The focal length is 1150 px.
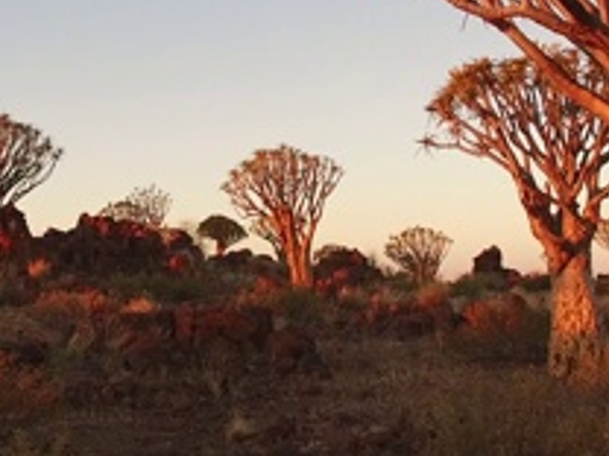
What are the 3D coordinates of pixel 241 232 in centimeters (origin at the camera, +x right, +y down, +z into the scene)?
(-255, 16, 4576)

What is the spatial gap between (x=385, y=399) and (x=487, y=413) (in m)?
4.17

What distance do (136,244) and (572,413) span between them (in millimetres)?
27066

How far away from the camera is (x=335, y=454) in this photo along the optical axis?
10.8m

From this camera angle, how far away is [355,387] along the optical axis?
14.8 metres

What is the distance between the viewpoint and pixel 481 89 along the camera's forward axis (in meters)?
17.8

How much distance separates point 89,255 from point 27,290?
819 centimetres

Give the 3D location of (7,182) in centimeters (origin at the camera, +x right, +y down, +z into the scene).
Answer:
(-812, -123, 3081)

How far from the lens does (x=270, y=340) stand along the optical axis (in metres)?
16.9

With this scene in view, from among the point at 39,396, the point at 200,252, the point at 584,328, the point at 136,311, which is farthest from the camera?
the point at 200,252

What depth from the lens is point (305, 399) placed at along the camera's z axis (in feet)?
46.0

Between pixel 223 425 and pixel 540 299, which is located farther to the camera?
pixel 540 299

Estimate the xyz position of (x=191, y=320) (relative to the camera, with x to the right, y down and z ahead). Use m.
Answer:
(-1.67, 1.35, 16.91)

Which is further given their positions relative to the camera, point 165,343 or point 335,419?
point 165,343

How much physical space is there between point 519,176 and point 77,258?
64.8 feet

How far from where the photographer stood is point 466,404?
10270mm

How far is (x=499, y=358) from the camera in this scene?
18020 millimetres

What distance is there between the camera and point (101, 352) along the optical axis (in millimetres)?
17327

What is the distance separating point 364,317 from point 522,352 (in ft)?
17.6

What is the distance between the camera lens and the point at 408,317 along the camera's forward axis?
22.1 m

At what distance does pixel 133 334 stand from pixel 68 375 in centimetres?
189

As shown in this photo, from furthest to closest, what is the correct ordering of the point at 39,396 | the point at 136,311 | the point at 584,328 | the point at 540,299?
the point at 540,299 → the point at 136,311 → the point at 584,328 → the point at 39,396

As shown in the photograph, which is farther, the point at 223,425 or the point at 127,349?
the point at 127,349
